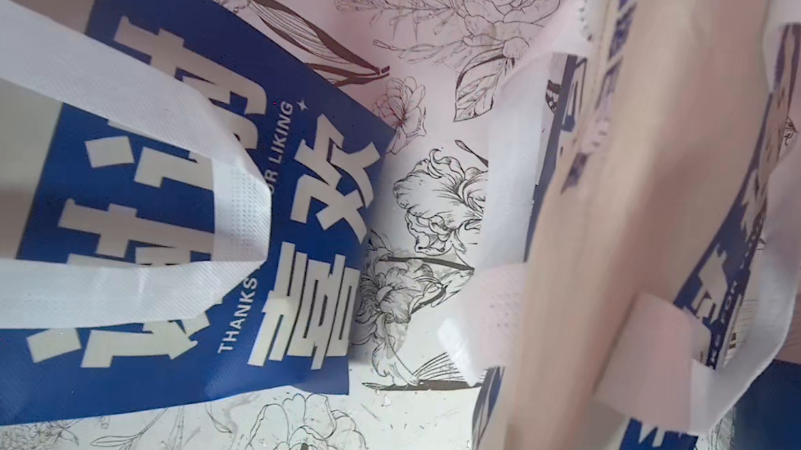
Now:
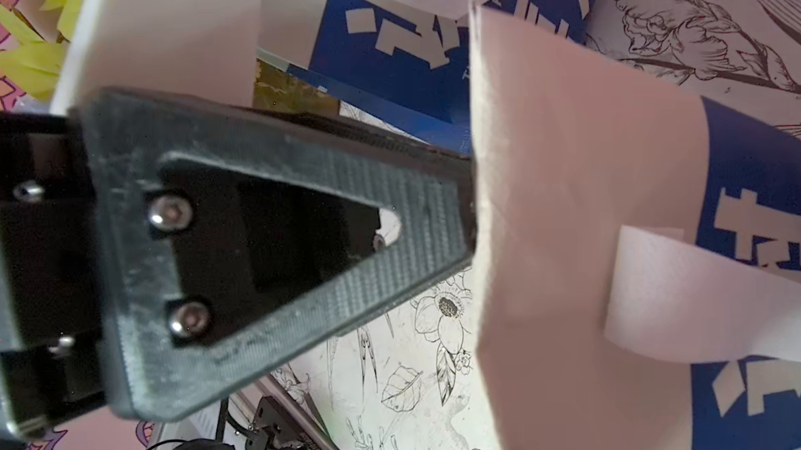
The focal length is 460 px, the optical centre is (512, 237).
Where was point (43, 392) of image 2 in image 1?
moved
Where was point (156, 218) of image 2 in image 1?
out of view
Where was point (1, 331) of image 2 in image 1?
out of view
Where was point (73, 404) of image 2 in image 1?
moved
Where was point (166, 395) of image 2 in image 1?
out of view
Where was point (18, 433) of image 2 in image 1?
moved
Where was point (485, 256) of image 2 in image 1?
moved
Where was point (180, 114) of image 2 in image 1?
moved
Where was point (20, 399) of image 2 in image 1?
moved
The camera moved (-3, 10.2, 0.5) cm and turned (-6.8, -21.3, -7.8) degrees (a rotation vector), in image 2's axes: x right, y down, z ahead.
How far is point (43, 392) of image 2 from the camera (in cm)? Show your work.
In image 1: it moved, so can't triangulate
Depth by eye ≈ 9.4 cm
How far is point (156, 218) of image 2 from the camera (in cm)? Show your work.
In image 1: out of view, so can't triangulate
Depth by eye ≈ 9.0 cm
